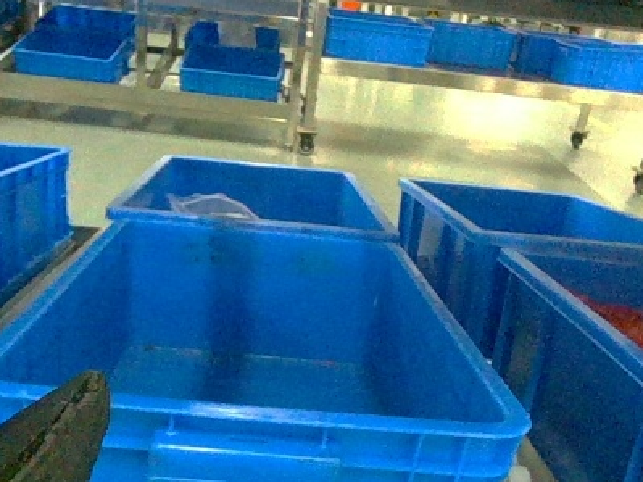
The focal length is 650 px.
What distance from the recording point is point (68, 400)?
87mm

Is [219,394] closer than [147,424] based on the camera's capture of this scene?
No

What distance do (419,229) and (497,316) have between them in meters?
0.287

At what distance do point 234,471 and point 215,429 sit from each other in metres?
0.024

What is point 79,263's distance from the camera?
0.546 meters

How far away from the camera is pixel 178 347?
0.763 m

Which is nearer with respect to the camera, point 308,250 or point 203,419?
point 203,419

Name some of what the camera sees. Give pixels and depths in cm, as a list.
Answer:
- empty crate (260, 374): 73.6 cm

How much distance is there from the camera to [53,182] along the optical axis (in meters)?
1.039

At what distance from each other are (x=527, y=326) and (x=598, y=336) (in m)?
0.182

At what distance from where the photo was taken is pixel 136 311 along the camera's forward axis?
2.443 feet

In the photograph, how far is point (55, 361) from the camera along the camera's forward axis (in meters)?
0.460

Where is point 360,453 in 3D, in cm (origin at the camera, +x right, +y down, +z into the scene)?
(2.1, 11.5, 33.7)

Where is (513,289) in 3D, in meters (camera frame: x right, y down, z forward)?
(0.217, 0.057, 0.743)

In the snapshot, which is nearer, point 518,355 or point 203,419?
point 203,419

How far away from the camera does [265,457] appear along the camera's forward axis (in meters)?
0.319

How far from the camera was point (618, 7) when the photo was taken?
3.475 ft

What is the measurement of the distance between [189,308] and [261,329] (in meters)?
0.090
